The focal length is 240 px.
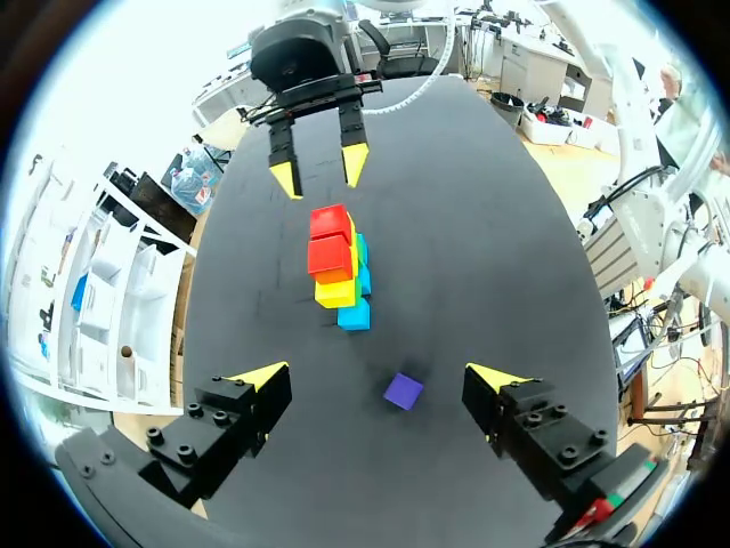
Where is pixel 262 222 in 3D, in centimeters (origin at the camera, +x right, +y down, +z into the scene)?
(-19.9, -10.0, 38.1)

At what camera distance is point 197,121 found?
1.748 meters

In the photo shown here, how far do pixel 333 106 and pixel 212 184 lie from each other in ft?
7.103

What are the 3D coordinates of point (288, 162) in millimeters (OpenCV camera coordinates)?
(-80, -106, 191)

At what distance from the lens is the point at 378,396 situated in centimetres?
24.9

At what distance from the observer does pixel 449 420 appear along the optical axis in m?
0.224

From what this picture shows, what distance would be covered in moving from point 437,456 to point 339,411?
0.413 ft

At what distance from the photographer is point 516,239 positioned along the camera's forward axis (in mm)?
289

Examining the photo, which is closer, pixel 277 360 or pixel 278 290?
pixel 277 360

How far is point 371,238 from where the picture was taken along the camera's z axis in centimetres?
32.8

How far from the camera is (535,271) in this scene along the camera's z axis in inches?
10.54

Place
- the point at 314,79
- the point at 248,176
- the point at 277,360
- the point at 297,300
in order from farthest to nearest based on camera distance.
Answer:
the point at 248,176, the point at 297,300, the point at 277,360, the point at 314,79

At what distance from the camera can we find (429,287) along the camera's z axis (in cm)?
28.7

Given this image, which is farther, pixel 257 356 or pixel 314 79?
pixel 257 356

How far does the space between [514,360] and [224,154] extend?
2.030m

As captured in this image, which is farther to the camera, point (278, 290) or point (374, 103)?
point (374, 103)

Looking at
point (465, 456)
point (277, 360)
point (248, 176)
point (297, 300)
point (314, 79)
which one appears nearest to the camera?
point (314, 79)

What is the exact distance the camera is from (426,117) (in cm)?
42.6

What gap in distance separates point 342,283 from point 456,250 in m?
0.167

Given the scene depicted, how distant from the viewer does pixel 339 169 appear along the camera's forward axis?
1.297ft

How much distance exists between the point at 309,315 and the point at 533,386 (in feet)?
0.896

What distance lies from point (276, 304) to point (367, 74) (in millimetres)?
2081

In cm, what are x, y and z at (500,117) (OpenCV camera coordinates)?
(28.2, -36.8, 40.0)
